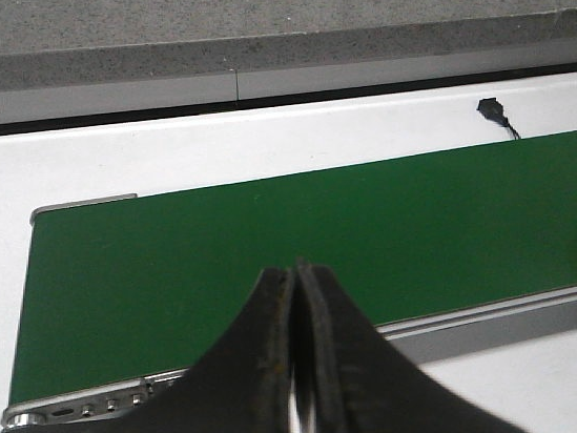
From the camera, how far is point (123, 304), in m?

0.350 metres

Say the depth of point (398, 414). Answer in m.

0.063 metres

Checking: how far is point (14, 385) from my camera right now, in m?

0.313 metres

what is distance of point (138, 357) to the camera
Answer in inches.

12.8 inches

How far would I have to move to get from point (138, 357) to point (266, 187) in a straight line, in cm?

16.3 centimetres

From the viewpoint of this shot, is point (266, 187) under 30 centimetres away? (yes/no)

no

